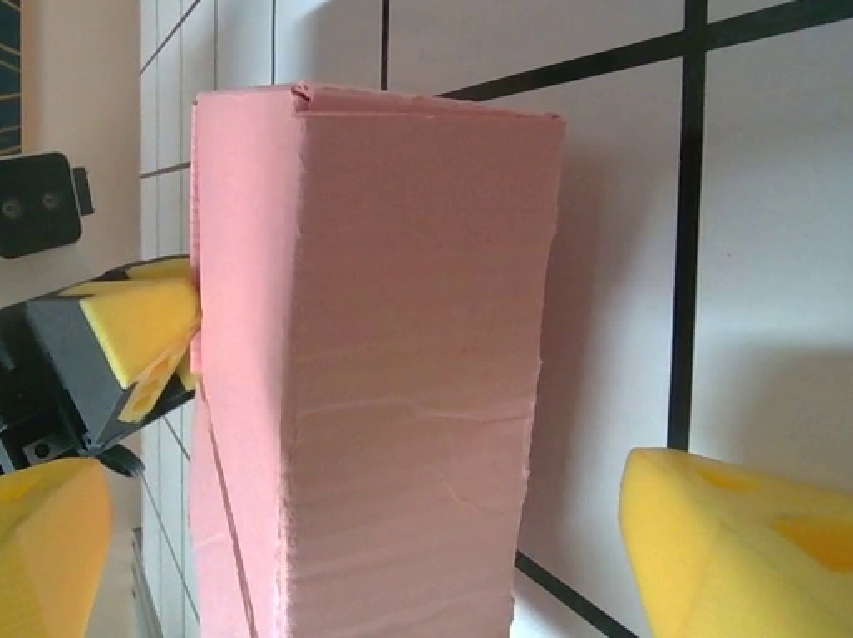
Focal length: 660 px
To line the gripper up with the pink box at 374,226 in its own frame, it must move 3.3 centimeters up.
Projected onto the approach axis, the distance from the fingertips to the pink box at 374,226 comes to 1.7 centimeters.
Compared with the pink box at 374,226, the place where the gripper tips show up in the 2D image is lower.
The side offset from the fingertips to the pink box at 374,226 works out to 0.2 centimeters to the right.
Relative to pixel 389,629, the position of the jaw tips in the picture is higher.
